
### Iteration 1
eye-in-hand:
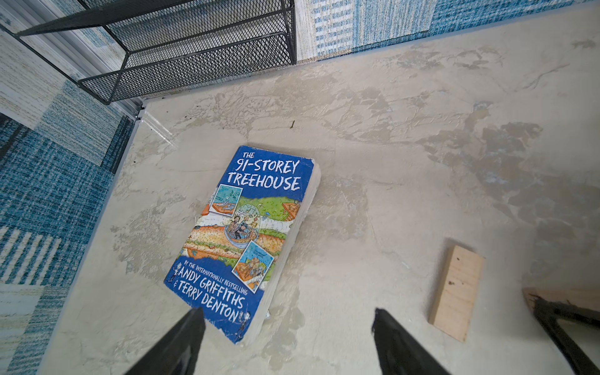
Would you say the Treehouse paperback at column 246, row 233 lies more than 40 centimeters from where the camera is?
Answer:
no

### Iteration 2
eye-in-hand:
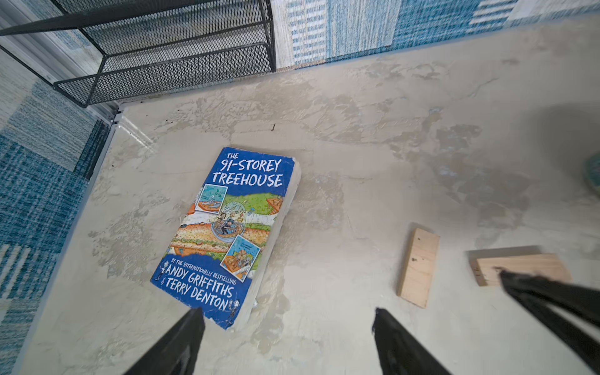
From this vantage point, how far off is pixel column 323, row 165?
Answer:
approx. 31.6 centimeters
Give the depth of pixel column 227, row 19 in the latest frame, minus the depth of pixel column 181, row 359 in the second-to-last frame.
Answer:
28.9 centimeters

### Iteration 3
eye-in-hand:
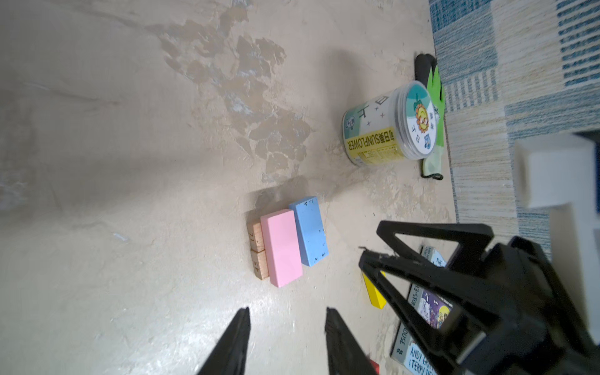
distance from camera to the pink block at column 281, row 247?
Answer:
approx. 19.1 centimeters
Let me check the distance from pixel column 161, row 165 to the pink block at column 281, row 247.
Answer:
approx. 11.8 centimeters
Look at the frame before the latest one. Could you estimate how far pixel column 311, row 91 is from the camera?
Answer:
approx. 38.9 centimeters
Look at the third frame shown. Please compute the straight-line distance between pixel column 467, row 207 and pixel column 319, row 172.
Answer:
approx. 53.4 centimeters
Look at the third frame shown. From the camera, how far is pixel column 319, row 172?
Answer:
approx. 26.3 centimeters
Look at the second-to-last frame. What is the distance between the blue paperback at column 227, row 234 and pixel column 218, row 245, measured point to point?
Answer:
approx. 1.6 centimeters
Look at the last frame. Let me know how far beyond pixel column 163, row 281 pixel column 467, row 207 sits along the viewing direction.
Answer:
approx. 39.4 centimeters
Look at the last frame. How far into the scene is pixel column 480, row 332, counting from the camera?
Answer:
approx. 11.3 centimeters
